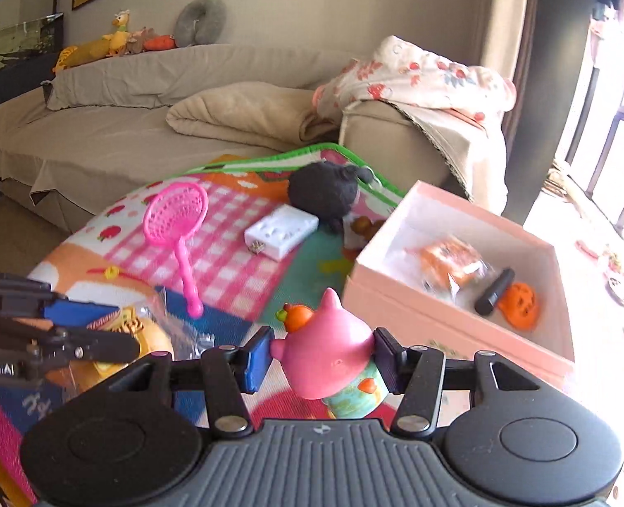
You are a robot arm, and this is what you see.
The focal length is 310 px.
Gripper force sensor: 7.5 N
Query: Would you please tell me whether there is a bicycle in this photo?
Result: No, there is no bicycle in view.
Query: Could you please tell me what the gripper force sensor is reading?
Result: The gripper force sensor reads 7.5 N.
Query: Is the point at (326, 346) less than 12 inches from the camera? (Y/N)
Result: Y.
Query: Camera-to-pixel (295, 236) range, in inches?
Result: 12.9 inches.
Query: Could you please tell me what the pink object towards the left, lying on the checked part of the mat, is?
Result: It is a pink plastic scoop or slotted spoon with a long handle.
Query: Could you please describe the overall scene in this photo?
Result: A black gripper holds a pink toy figure above a colourful patterned surface, with other small items and an open pink box nearby. Behind them is a sofa with a light cover, with a folded blanket and some soft toys on it. Bright light comes in from the right.
